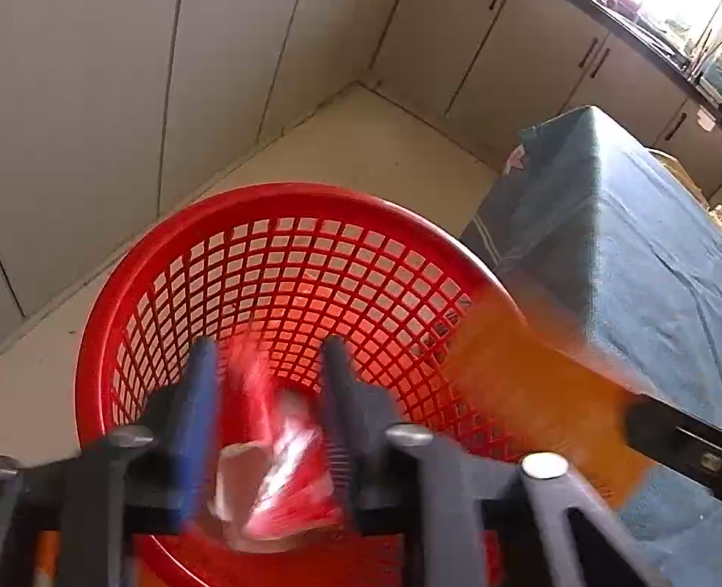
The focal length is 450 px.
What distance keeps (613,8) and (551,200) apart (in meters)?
1.69

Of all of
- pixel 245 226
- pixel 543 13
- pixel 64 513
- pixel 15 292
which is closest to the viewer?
pixel 64 513

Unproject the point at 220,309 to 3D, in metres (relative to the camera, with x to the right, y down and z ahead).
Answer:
(-0.075, 0.010, 0.234)

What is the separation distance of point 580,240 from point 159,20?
0.63m

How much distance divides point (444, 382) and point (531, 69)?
154.1 centimetres

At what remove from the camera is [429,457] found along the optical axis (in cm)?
8.0

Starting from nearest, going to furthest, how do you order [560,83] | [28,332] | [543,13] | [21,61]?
1. [21,61]
2. [28,332]
3. [543,13]
4. [560,83]

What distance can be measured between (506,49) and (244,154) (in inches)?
40.10

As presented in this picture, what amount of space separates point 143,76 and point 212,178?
1.650 feet

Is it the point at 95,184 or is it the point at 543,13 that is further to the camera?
the point at 543,13

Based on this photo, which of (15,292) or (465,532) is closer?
(465,532)

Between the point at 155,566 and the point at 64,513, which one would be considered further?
the point at 155,566

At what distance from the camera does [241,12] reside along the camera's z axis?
0.71 metres

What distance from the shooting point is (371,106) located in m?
1.65

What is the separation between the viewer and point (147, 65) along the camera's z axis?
1.918 feet

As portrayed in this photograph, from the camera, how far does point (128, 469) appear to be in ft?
0.22

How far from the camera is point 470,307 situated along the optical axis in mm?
240

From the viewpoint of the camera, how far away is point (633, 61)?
3.978 ft

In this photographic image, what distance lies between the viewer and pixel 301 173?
130.0cm

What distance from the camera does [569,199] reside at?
413 mm

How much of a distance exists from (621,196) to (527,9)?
1269 mm

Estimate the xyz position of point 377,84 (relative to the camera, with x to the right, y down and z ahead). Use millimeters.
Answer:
(91, -847, 1717)

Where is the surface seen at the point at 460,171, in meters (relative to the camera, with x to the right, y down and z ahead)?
(0.386, -0.445, 1.636)
